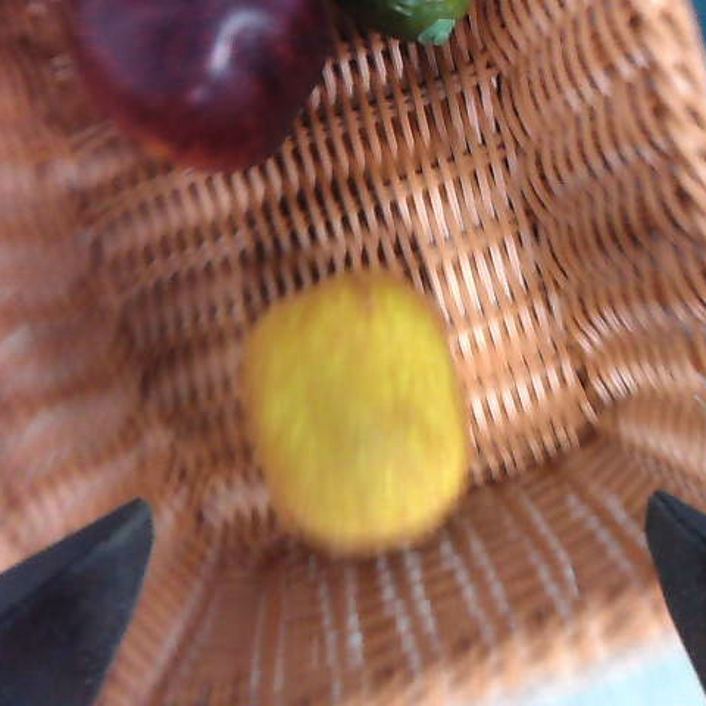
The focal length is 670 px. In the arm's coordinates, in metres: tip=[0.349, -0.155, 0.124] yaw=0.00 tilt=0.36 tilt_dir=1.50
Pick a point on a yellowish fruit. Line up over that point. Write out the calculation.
Yellowish fruit: pixel (355, 411)
Where the gripper would land: (401, 471)
Offset right in the picture ≈ -0.012 m
Offset up in the picture ≈ 0.015 m
Picture right, in the arm's axes = (cos(yaw), sin(yaw)) = (cos(0.00), sin(0.00)) = (1.000, 0.000)
Picture up, in the arm's axes = (-sin(yaw), cos(yaw)) = (0.000, 1.000)
Move = offset right * picture right + offset up * picture up = -0.012 * (1.000, 0.000) + 0.015 * (0.000, 1.000) = (-0.012, 0.015) m
Goal = tip + move = (0.349, -0.155) + (-0.012, 0.015) = (0.337, -0.140) m
Distance to move = sqrt((-0.012)^2 + 0.015^2) = 0.019 m
Lined up already (within 0.02 m)? 0.019 < 0.02, so yes
